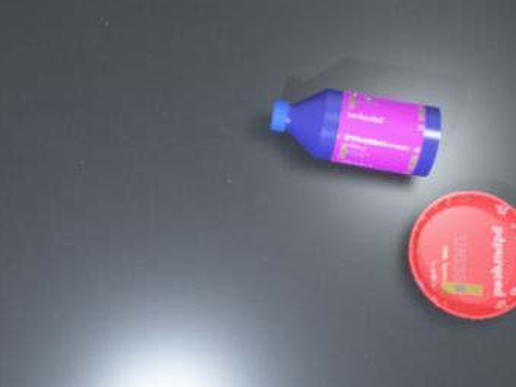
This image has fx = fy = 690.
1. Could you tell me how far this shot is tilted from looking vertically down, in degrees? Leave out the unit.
7
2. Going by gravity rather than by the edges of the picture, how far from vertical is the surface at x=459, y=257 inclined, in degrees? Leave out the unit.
90
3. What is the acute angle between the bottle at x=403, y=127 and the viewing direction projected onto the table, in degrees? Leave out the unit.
83
